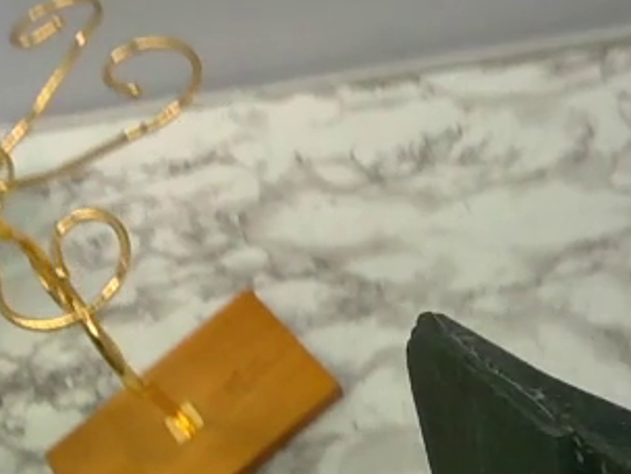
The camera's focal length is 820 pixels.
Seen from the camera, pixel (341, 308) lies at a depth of 66 centimetres.
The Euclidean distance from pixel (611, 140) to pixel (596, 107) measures 4 centimetres.
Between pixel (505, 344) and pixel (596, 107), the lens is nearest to pixel (505, 344).
